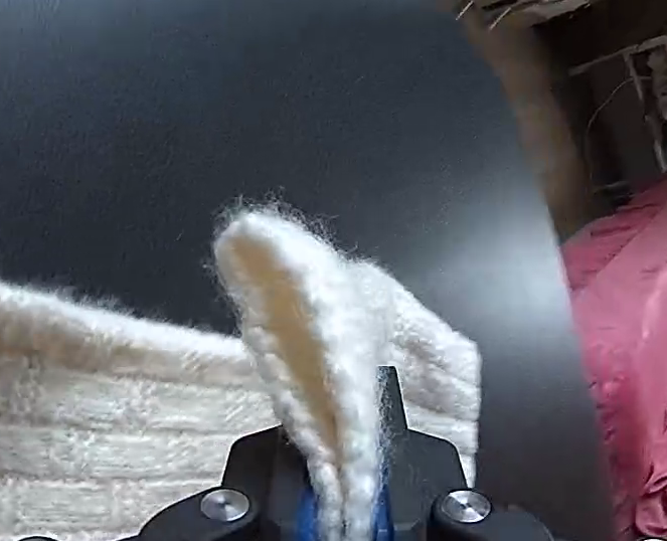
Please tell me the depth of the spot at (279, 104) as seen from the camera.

10.5 inches

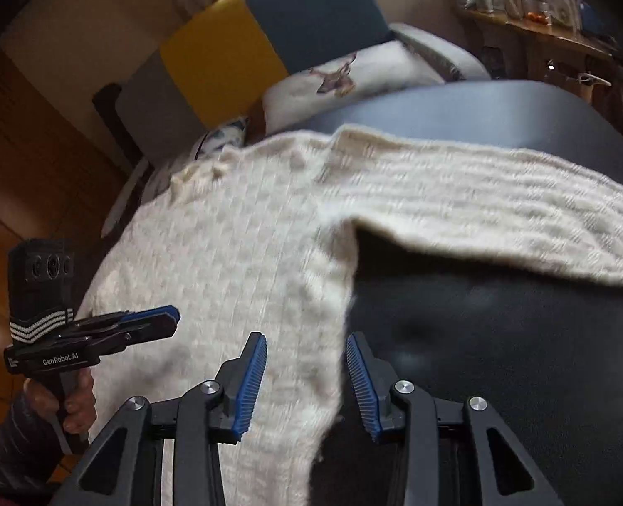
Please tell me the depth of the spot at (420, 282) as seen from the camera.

6.4 inches

